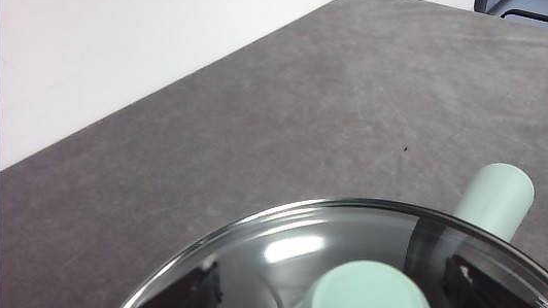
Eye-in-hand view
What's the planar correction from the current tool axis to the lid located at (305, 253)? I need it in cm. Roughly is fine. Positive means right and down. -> [-1, 3]
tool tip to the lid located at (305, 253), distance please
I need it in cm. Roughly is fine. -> 7
